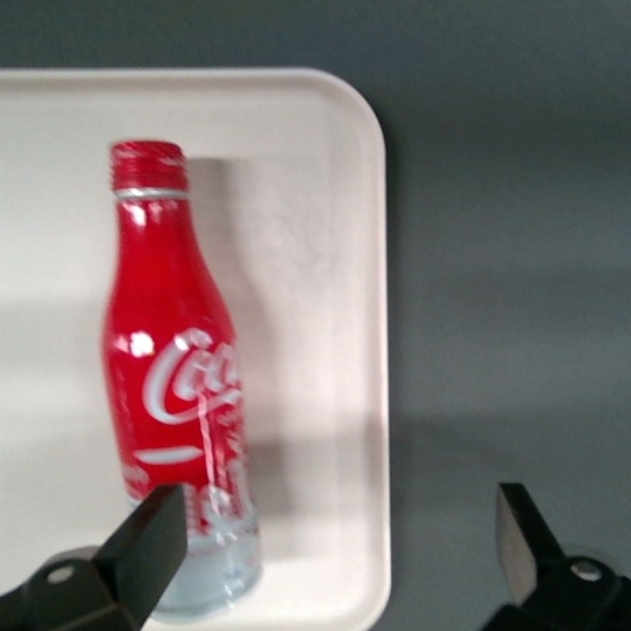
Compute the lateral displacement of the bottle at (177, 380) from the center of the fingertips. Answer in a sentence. The lateral offset of the bottle at (177, 380) from the gripper fingertips is 2.4 in left.
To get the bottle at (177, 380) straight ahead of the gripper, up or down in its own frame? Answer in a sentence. For pointing at the bottle at (177, 380), the required vertical shift in the end effector's frame is up.
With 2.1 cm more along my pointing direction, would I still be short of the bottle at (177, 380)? yes
